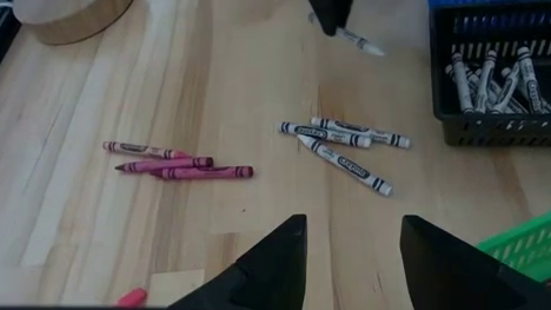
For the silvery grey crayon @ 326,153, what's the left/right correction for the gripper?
left 8 mm
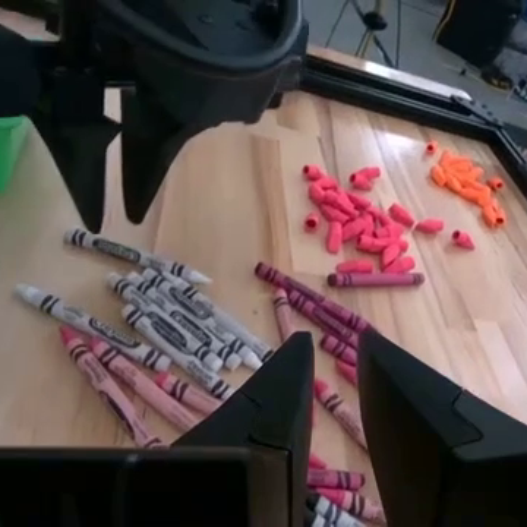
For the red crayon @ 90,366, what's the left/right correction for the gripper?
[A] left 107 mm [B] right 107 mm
[A] left 107 mm
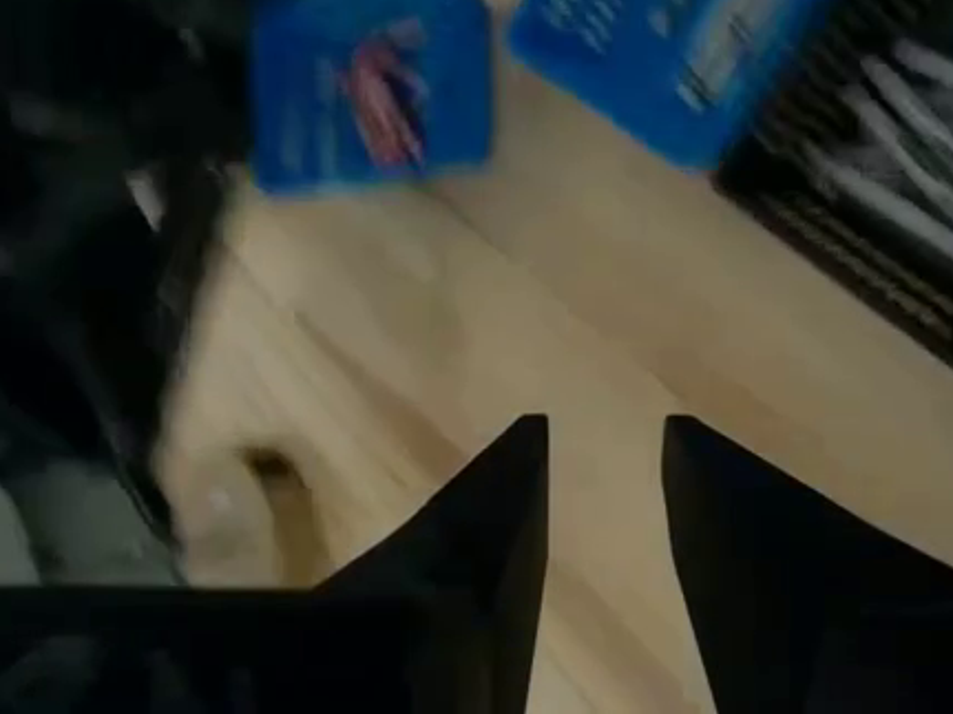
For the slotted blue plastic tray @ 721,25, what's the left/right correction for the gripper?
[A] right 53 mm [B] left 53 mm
[A] right 53 mm
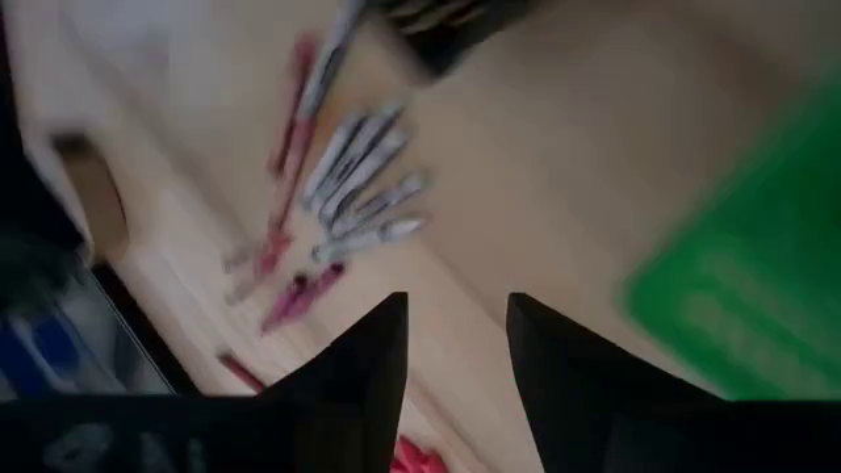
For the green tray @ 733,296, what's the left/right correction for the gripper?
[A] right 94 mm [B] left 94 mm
[A] right 94 mm
